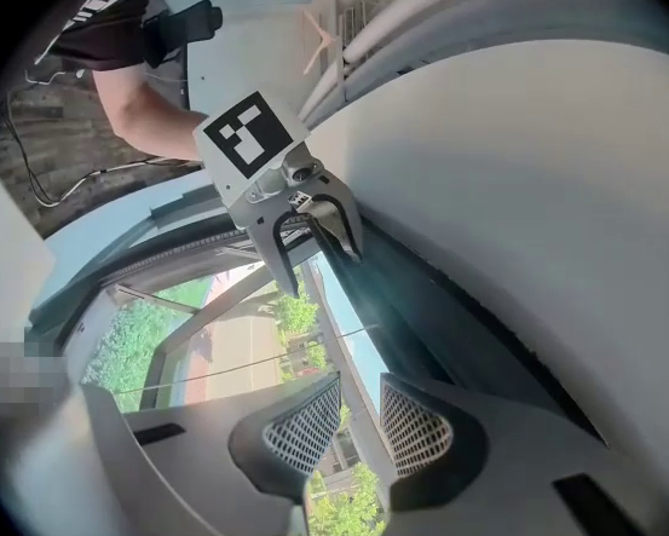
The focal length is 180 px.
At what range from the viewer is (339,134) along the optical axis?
46.7 centimetres

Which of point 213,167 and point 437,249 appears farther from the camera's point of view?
point 437,249

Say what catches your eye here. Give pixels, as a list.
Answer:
- bar (372, 290)

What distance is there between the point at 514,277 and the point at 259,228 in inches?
9.42

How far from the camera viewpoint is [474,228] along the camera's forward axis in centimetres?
15.6

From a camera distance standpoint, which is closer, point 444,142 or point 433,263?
point 444,142

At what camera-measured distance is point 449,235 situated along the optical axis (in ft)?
0.641

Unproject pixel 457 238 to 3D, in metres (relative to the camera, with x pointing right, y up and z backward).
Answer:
(0.141, 0.036, -0.183)

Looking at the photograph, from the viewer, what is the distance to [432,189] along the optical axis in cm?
20.3

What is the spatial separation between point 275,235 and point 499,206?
0.209 metres

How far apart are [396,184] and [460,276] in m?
0.180

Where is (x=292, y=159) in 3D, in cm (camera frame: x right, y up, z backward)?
(-3.7, 9.3, -14.6)

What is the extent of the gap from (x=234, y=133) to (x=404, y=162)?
0.224m

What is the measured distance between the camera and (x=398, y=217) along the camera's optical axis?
29.8 cm

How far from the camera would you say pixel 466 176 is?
15.0 cm

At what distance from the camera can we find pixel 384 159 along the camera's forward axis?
291 mm

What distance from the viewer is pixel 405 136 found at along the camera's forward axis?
0.220 m
